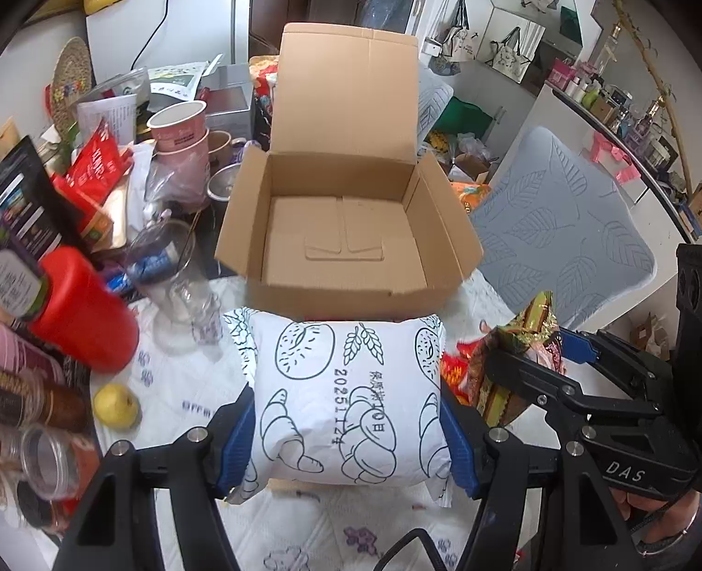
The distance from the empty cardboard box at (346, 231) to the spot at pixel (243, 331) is 330mm.
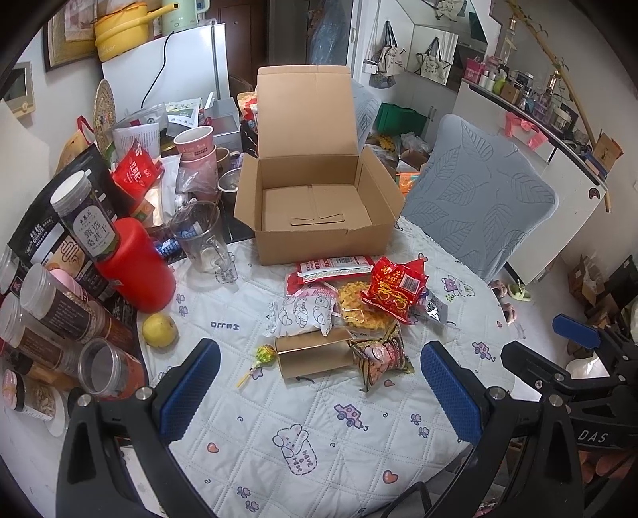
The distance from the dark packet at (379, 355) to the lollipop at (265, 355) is 154mm.
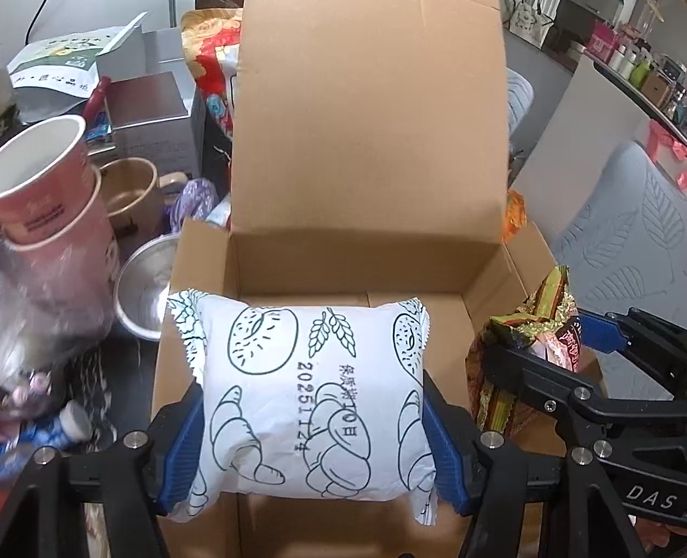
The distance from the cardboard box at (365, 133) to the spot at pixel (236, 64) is 107mm.
